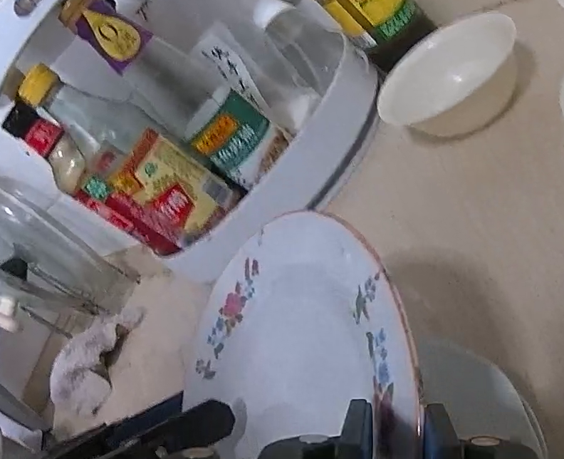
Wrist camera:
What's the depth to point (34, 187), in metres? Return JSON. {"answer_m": 0.650}
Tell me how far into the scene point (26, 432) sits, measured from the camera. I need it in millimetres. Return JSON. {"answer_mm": 690}
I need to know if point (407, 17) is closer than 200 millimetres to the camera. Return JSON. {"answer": false}
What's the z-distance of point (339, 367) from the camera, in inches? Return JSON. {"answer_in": 6.9}
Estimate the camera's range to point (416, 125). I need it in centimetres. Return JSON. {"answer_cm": 34.6}
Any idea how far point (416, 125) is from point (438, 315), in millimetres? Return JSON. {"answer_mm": 136}
